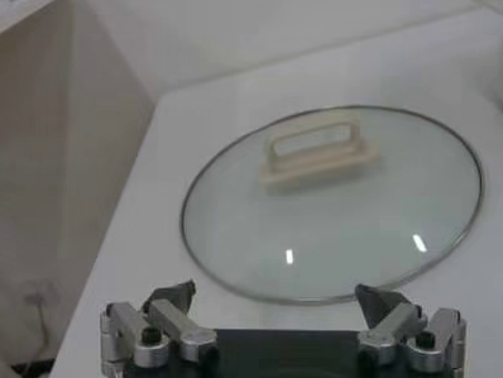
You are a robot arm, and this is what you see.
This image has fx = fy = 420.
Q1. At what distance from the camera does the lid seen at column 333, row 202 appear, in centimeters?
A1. 37.6 centimeters.

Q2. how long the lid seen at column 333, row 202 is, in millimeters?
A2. 273 millimeters.

